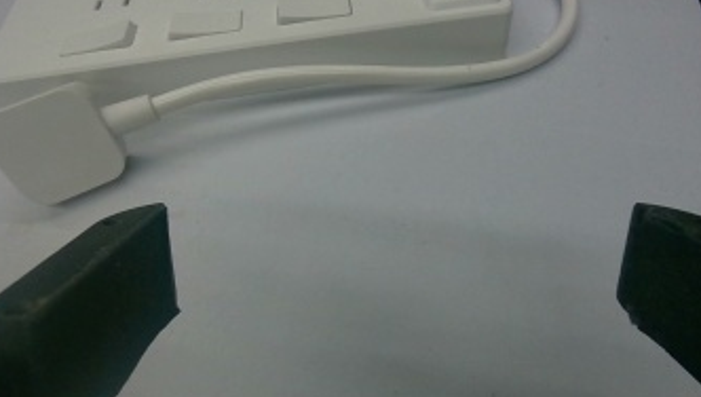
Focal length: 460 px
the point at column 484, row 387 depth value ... 123 mm
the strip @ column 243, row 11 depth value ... 185 mm
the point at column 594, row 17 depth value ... 202 mm
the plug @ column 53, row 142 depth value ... 154 mm
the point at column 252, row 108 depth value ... 189 mm
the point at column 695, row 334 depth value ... 76 mm
